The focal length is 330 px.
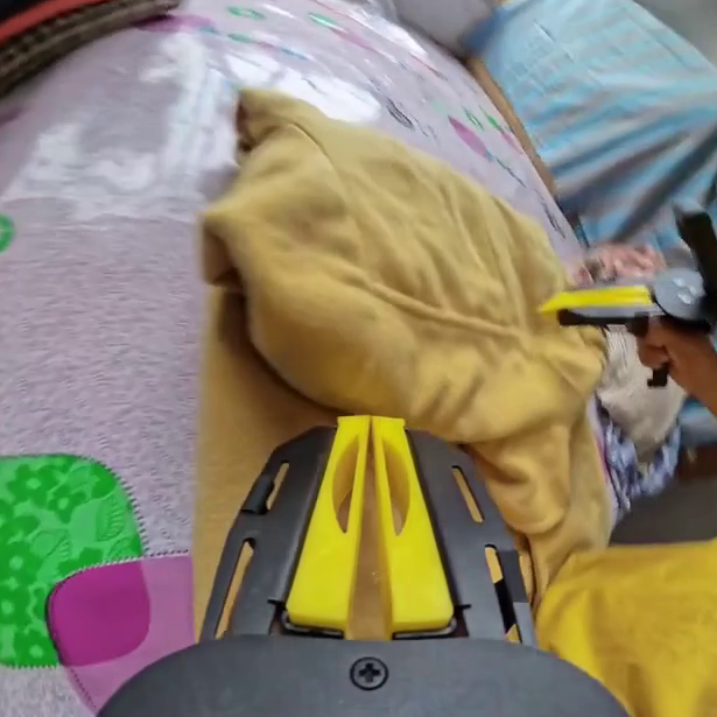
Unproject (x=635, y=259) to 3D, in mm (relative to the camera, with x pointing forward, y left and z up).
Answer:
(894, -956, 402)

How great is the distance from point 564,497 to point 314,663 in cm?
41.4

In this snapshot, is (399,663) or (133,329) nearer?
(399,663)

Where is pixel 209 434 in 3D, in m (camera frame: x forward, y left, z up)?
(0.217, 0.108, -0.051)

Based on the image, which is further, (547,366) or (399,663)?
(547,366)

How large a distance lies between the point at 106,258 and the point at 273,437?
20.5 cm

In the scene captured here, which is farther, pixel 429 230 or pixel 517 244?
pixel 517 244

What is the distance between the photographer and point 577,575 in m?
0.315

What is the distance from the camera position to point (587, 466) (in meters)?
0.488

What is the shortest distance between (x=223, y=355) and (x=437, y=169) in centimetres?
33.3

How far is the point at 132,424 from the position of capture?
0.190 meters

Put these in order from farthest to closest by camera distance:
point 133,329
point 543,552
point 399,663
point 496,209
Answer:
point 496,209
point 543,552
point 133,329
point 399,663

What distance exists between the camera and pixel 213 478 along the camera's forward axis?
0.206m

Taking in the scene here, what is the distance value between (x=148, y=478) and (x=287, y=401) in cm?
12.2

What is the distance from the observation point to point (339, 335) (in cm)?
21.3

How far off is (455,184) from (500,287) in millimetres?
148

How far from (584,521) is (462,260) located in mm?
478

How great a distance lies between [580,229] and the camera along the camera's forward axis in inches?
50.18

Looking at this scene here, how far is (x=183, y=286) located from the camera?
0.249 m

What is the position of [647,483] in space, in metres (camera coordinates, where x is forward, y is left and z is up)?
(0.678, -0.851, -0.313)

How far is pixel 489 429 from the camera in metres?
0.293

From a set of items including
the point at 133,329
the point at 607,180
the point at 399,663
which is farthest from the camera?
the point at 607,180

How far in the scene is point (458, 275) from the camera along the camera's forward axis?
0.317 metres
